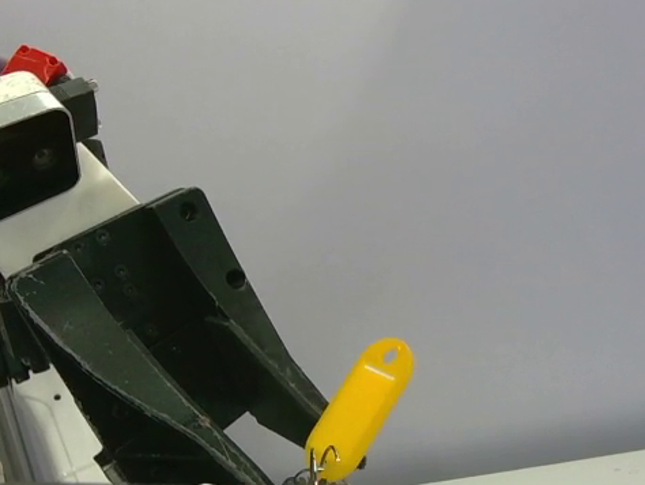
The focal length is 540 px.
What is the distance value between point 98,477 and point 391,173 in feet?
1.534

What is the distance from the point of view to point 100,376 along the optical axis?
164mm

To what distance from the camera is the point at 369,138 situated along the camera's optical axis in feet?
2.222

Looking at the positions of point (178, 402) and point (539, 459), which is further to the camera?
point (539, 459)

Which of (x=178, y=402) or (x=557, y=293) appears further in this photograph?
(x=557, y=293)

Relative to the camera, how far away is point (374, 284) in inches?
28.10

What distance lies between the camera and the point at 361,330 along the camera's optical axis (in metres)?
0.726

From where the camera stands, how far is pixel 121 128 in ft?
2.221

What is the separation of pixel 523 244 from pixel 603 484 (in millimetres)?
313

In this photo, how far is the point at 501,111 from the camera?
0.671 m

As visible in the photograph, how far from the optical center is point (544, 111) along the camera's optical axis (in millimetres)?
670

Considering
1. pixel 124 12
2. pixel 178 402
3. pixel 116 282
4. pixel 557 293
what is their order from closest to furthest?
1. pixel 178 402
2. pixel 116 282
3. pixel 124 12
4. pixel 557 293

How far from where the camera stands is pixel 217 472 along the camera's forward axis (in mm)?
170

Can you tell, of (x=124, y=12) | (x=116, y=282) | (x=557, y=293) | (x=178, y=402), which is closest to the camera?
(x=178, y=402)

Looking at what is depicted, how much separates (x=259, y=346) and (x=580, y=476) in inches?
25.51

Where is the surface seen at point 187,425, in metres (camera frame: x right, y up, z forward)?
(-0.043, -0.058, 0.166)

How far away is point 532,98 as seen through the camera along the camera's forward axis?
66.8cm

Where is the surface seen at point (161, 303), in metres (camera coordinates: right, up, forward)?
(-0.062, -0.023, 0.206)

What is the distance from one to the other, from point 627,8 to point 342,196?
1.339 ft

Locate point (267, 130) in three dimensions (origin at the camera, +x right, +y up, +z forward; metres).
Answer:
(-0.069, 0.140, 0.676)

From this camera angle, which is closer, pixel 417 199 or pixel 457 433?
pixel 417 199

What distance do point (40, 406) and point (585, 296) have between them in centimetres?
66.0

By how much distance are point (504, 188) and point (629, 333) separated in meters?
0.270
